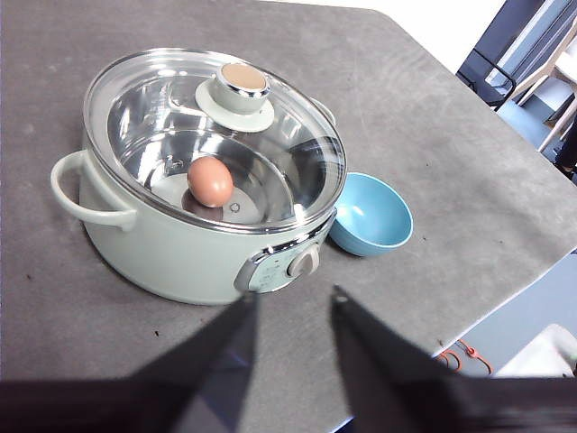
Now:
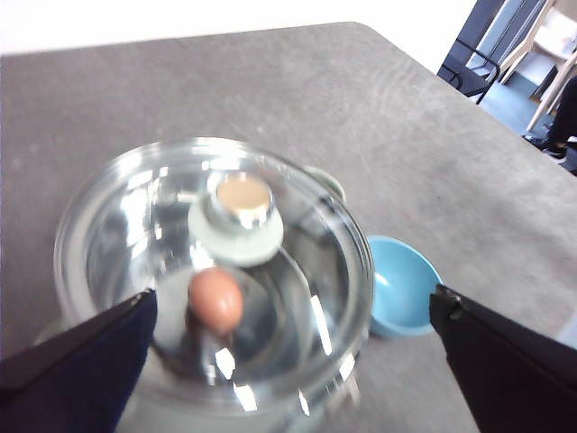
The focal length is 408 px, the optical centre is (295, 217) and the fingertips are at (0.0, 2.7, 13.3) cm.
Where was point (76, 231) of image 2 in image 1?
[104, 92]
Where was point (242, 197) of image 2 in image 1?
[242, 77]
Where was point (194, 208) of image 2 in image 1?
[202, 88]
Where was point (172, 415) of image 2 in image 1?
[166, 227]
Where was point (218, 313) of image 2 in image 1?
[211, 190]
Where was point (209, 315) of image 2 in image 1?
[203, 190]
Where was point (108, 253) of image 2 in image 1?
[129, 132]
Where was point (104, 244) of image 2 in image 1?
[126, 122]
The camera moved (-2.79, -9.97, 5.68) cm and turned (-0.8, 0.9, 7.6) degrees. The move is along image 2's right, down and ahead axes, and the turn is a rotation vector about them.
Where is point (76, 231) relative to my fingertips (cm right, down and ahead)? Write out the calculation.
Same point in image 1: (104, 92)
Lens distortion: small
With the camera's turn undone = (104, 92) rotated by (0.8, -0.9, -7.6) degrees = (80, 112)
Disparity in y = 112 - 231 = -119 px
Pixels from centre = 112 - 217 = -105 px
Depth = (focal length * move down - pixels from centre * move ahead) / disparity = (408 * (-9.97) - (-105) * 5.68) / (-119) = (-4067.76 - (-596.4)) / (-119) = -3471.36 / (-119) = 29.2 cm
Right of the camera: about -15.5 cm
Down from the camera: about 1.0 cm
Offset = (right, down, depth) - fingertips = (-15.5, 1.0, 29.2) - (0.0, 2.7, 13.3) = (-15.5, -1.7, 15.9) cm
If I closed now, would that point be between the fingertips? no
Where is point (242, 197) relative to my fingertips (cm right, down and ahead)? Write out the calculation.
Same point in image 1: (242, 77)
Lens distortion: small
With the camera's turn undone = (242, 77) rotated by (0.8, -0.9, -7.6) degrees = (217, 79)
Disparity in y = 79 - 197 = -118 px
Pixels from centre = 79 - 217 = -138 px
Depth = (focal length * move down - pixels from centre * move ahead) / disparity = (408 * (-9.97) - (-138) * 5.68) / (-118) = (-4067.76 - (-783.84)) / (-118) = -3283.92 / (-118) = 27.8 cm
Right of the camera = (x - centre x) * depth / focal length = (242 - 295) * 27.8 / 408 = -3.6 cm
Down from the camera = (y - centre y) * depth / focal length = (197 - 217) * 27.8 / 408 = -1.4 cm
Offset = (right, down, depth) - fingertips = (-3.6, -1.4, 27.8) - (0.0, 2.7, 13.3) = (-3.6, -4.1, 14.5) cm
If I closed now, would that point be between the fingertips? no
